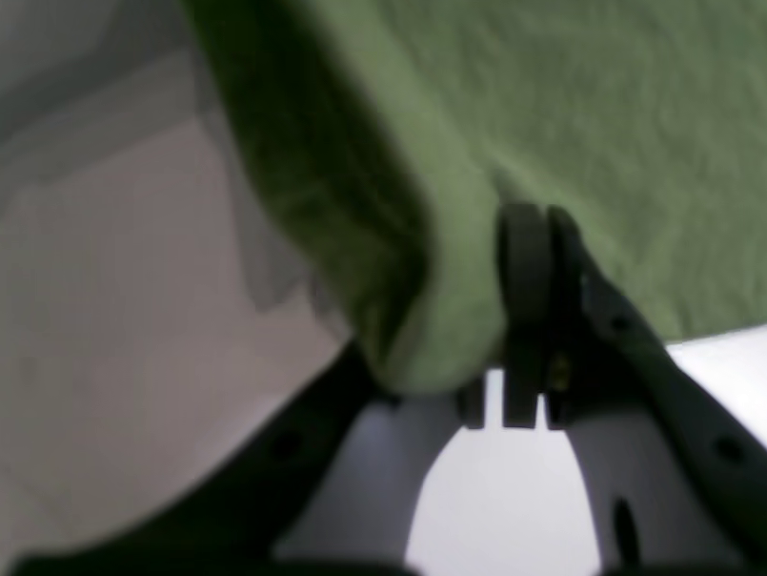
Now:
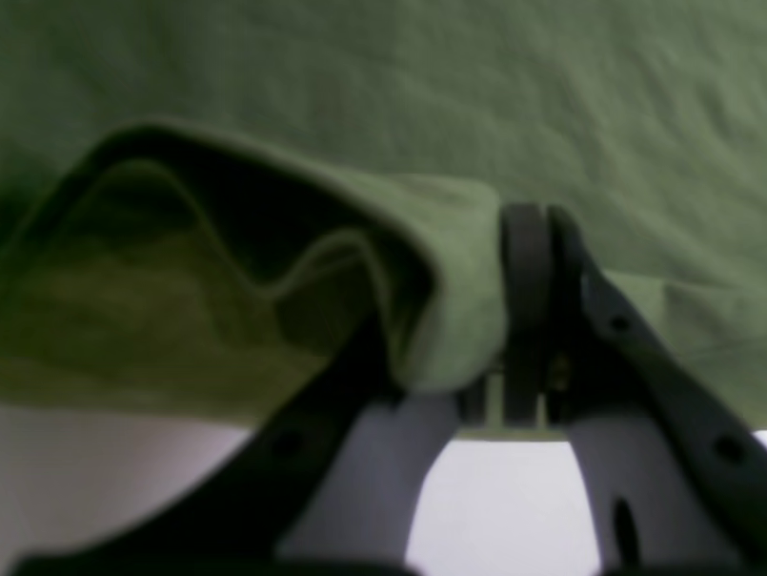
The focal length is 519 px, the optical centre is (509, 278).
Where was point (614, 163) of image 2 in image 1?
[666, 72]
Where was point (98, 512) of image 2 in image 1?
[47, 341]
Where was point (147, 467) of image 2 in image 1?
[113, 298]
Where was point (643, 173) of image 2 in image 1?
[694, 89]
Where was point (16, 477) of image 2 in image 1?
out of view
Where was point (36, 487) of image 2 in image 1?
out of view
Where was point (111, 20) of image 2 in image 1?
out of view
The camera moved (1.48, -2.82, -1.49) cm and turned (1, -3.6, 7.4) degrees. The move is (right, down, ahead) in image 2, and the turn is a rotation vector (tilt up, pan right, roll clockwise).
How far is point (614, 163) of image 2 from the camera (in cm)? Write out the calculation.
Match in image 1: (666, 72)
Lens distortion: small
Corrected for the turn = (666, 72) rotated by (-1, 3.6, -7.4) degrees = (673, 58)
Parallax in y = 58 - 163 = -105 px
Pixels from centre = 58 - 278 = -220 px
Depth = (focal length × move down - pixels from centre × move ahead) / parallax = (519 × (-2.82) - (-220) × (-1.49)) / (-105) = (-1463.58 - 327.8) / (-105) = -1791.38 / (-105) = 17.1 cm
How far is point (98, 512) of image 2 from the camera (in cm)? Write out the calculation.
Match in image 1: (47, 341)
Lens distortion: small
Corrected for the turn = (47, 341) rotated by (-1, 3.6, -7.4) degrees = (113, 401)
Parallax in y = 401 - 512 = -111 px
Pixels from centre = 401 - 278 = 123 px
Depth = (focal length × move down - pixels from centre × move ahead) / parallax = (519 × (-2.82) - 123 × (-1.49)) / (-111) = (-1463.58 - (-183.27)) / (-111) = -1280.31 / (-111) = 11.5 cm
